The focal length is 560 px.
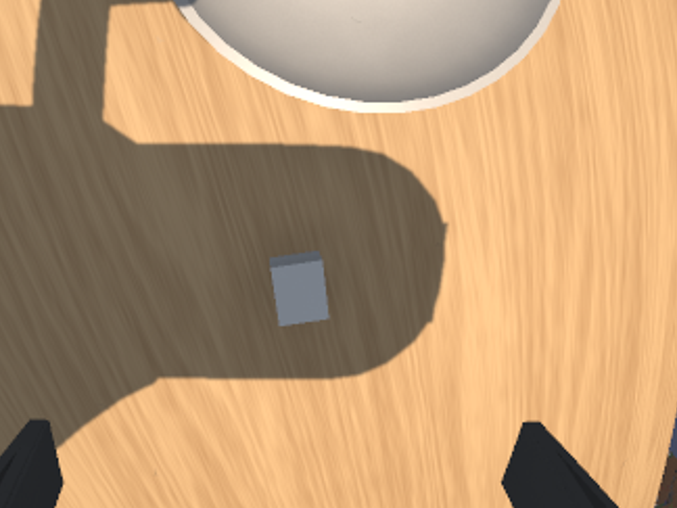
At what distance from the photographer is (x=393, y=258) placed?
0.639 feet

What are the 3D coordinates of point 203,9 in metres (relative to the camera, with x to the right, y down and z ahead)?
(-0.033, -0.066, 0.136)

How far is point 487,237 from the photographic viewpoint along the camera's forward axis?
0.650ft

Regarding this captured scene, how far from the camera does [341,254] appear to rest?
191 mm

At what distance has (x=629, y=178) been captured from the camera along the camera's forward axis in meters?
0.200

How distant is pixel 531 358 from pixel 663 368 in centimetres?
8.2

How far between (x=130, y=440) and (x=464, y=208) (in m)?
0.157

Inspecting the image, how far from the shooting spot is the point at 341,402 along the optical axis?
21.2 centimetres

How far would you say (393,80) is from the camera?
156 mm

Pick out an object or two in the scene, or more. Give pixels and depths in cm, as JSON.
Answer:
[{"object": "block", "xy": [299, 287], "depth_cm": 18.2}]

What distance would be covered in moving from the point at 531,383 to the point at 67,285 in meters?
0.190

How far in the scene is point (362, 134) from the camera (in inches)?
7.01

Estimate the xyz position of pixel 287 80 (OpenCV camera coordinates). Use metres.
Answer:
(-0.012, -0.046, 0.141)

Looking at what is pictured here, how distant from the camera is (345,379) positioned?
0.685 ft
